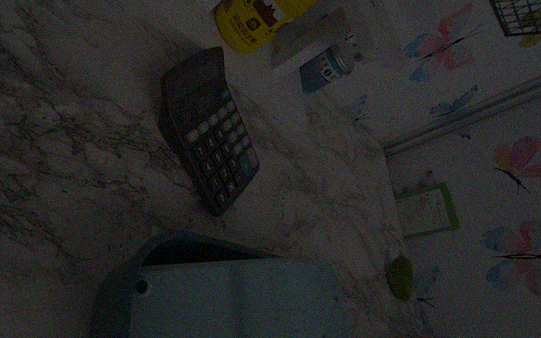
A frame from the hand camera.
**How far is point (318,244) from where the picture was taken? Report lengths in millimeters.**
About 526 millimeters

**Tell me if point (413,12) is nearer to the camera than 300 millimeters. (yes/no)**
No

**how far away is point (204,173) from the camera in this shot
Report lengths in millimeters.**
About 343 millimeters

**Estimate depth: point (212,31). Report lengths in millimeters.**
About 451 millimeters

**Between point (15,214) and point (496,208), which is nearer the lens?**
Point (15,214)

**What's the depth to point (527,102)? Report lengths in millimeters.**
About 884 millimeters

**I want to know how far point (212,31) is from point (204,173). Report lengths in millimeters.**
About 198 millimeters

